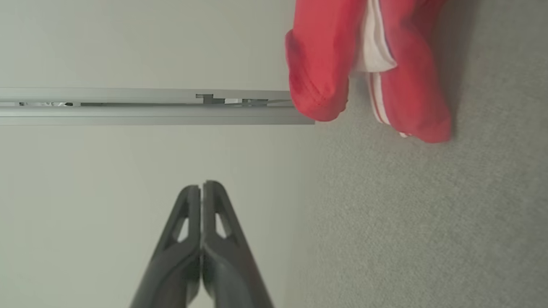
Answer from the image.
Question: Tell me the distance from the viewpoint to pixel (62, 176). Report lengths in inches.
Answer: 26.8 inches

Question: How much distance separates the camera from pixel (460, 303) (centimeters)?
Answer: 19.7 centimeters

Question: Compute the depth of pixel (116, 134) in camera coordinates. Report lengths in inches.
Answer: 26.5 inches

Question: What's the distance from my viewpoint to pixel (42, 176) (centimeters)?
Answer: 67.3 centimeters

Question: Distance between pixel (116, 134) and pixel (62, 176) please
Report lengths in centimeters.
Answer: 15.4 centimeters

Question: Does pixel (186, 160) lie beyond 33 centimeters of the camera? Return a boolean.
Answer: True

